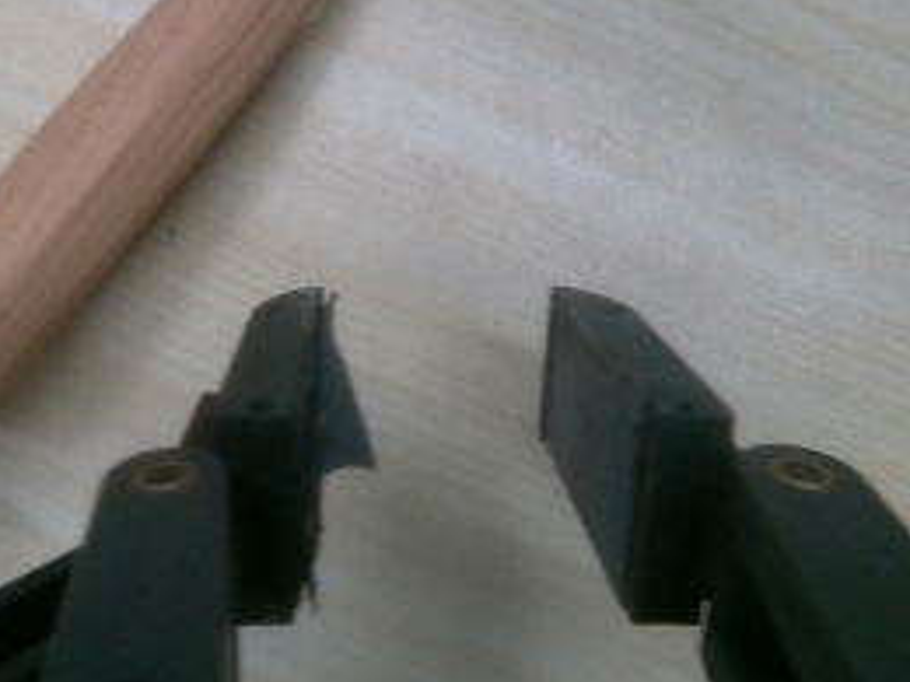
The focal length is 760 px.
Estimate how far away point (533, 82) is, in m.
0.14
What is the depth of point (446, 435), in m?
0.13
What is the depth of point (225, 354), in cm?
13.6
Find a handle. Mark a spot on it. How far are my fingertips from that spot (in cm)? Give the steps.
Where the fingertips would meet: pixel (425, 355), depth ≈ 11.2 cm
Handle: pixel (8, 274), depth ≈ 12.2 cm
Forward = object depth - fingertip depth = 12.2 - 11.2 = 1.0 cm
Right of the fingertips ≈ -6.6 cm
Down from the fingertips ≈ -1.2 cm
Total distance = √(forward² + right² + down²) = √(1.0² + (-6.6)² + (-1.2)²) = 6.8 cm
